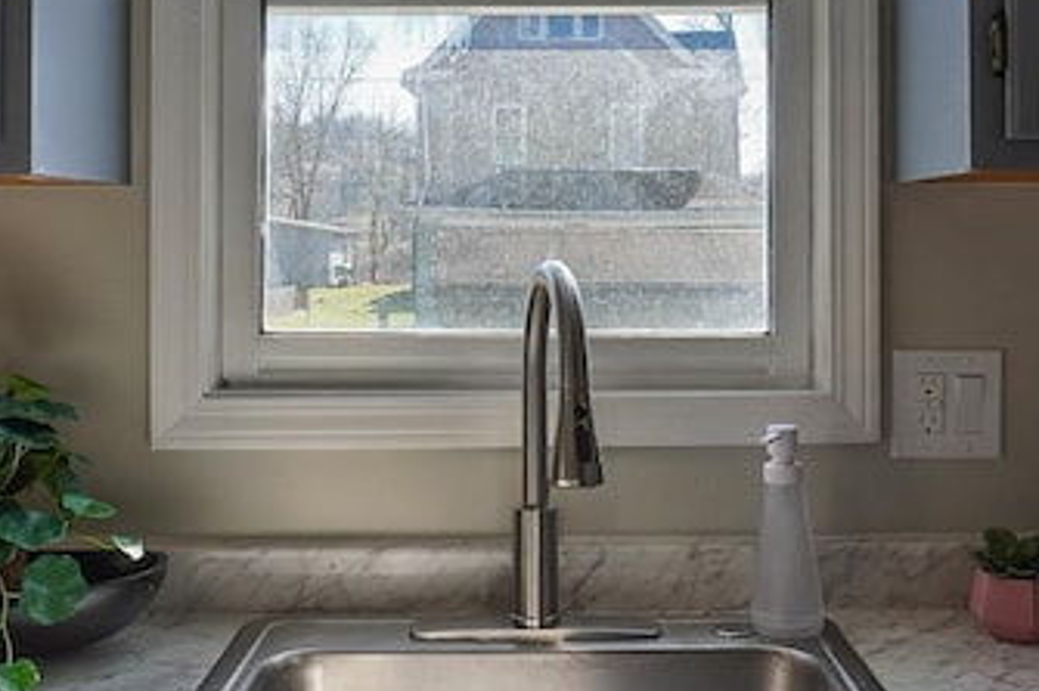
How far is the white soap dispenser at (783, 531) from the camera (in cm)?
133.5
